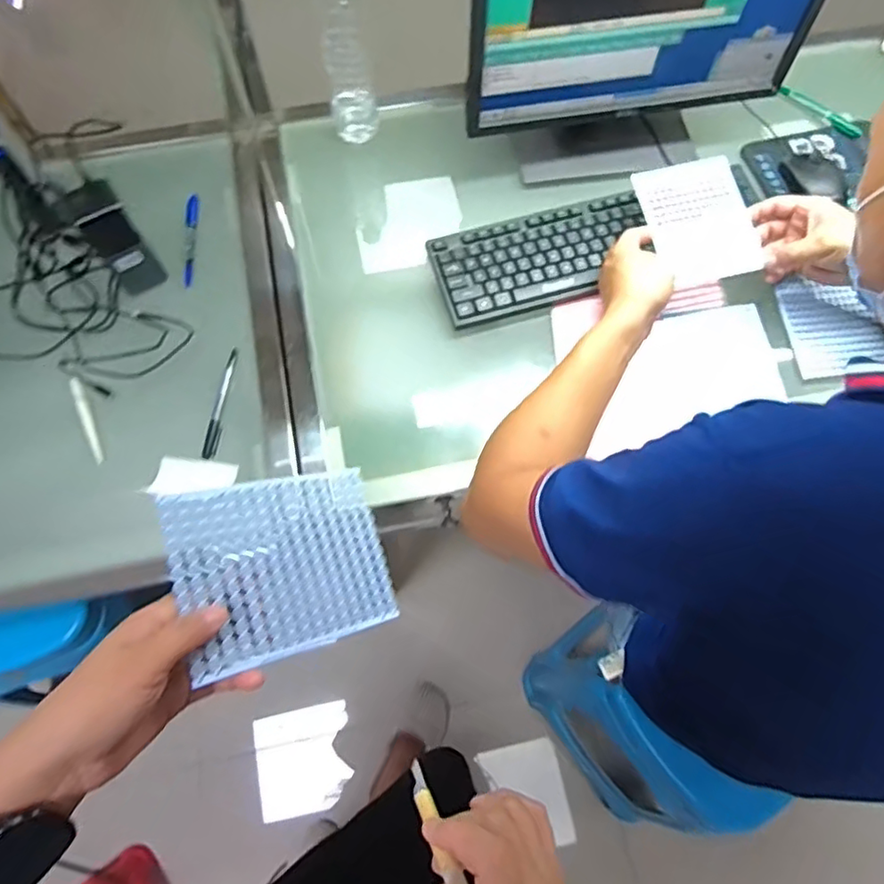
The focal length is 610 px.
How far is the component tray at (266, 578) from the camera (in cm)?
42.1
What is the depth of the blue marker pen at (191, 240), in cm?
77.8
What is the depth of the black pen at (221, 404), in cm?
69.7
